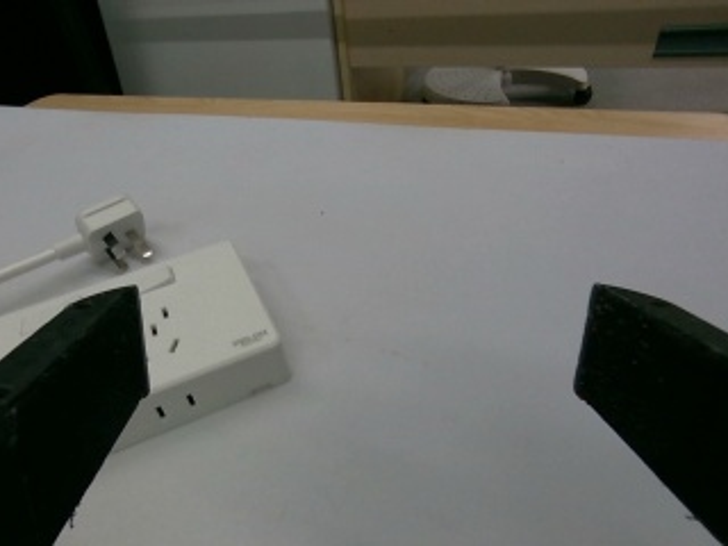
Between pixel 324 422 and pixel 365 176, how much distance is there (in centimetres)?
19.9

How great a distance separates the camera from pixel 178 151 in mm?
413

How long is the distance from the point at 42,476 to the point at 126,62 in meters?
1.851

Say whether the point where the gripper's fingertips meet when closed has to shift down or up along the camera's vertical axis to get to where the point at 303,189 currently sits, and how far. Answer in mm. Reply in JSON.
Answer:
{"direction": "up", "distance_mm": 64}

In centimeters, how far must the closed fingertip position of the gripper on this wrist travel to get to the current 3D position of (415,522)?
9.3

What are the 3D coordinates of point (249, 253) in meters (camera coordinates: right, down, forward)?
(-0.068, -0.011, 0.288)

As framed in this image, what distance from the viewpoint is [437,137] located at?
15.26 inches

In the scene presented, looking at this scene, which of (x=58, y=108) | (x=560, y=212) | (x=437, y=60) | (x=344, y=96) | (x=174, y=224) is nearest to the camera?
(x=560, y=212)

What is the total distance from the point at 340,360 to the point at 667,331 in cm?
15.6

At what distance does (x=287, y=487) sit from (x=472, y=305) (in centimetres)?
11.9

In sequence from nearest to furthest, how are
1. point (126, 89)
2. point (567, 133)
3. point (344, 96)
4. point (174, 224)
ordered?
point (174, 224), point (567, 133), point (344, 96), point (126, 89)

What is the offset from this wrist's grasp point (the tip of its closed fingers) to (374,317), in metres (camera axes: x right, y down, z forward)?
(0.006, 0.015, 0.127)

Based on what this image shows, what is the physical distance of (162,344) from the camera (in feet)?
0.661

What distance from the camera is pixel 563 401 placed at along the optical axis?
19.7 cm

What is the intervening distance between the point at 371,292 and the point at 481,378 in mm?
72

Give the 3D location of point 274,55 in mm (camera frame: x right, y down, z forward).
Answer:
(-272, -655, 1468)

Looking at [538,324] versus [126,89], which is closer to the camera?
[538,324]

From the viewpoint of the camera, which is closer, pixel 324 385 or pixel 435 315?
pixel 324 385

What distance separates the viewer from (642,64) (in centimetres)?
126.9

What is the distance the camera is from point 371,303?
9.75 inches

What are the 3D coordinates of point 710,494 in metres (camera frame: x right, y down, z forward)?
(0.048, 0.031, 0.073)

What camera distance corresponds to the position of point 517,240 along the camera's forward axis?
10.91 inches

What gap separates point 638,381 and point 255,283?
21.0 cm

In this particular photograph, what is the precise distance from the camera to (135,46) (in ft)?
5.054

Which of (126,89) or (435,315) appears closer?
(435,315)

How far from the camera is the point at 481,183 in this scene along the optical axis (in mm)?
327

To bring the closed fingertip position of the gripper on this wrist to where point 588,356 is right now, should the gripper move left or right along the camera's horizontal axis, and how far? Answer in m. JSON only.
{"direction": "right", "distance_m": 0.043}
